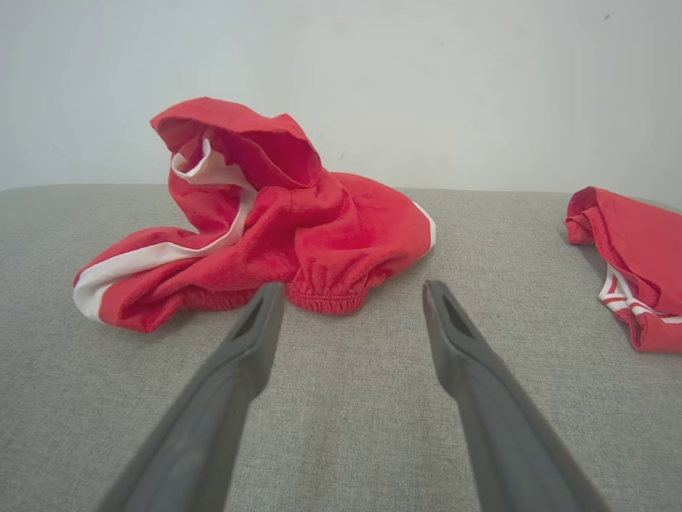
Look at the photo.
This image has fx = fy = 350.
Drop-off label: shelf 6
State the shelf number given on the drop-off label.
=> Shelf 6
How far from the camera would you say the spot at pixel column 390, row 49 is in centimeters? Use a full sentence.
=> The image puts the spot at pixel column 390, row 49 at a depth of 53.6 centimeters.
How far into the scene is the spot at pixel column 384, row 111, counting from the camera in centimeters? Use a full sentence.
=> The depth of the spot at pixel column 384, row 111 is 57.7 centimeters.
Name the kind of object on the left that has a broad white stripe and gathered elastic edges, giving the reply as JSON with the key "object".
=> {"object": "garment"}
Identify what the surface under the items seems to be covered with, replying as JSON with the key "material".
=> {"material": "woven fabric"}
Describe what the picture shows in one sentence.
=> Two crumpled red garments with white trim lie on a grey fabric surface in front of a pale wall, with two dark gripper fingers reaching in from the bottom.
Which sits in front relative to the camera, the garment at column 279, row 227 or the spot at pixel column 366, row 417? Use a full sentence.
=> Weighing the garment at column 279, row 227 against the spot at pixel column 366, row 417 for camera distance, the nearer is the spot at pixel column 366, row 417.
